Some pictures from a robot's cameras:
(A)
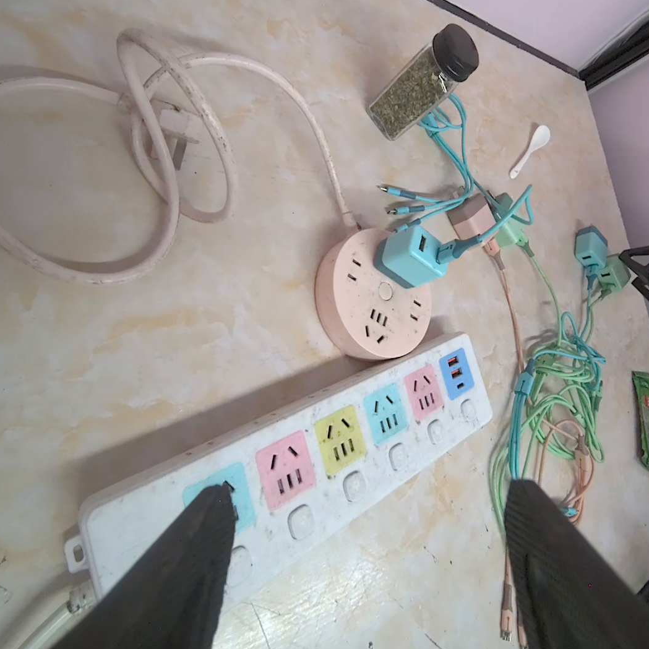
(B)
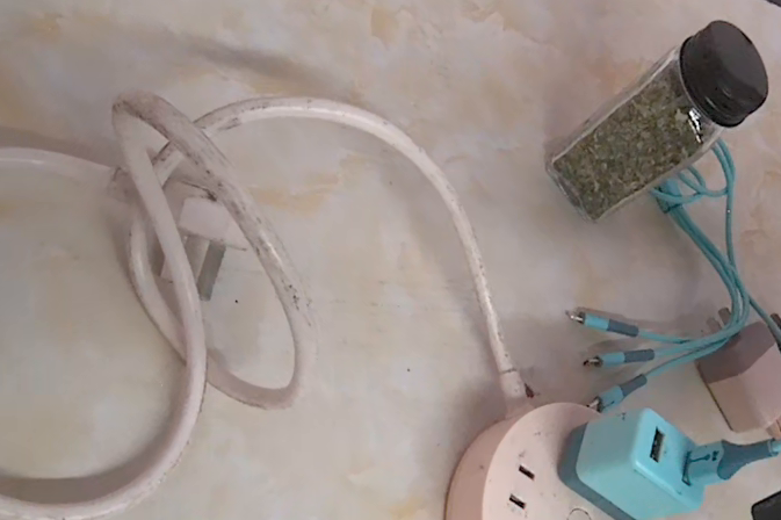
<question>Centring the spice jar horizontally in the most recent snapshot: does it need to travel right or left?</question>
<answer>left</answer>
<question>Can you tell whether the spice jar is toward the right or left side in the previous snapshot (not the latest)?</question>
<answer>right</answer>
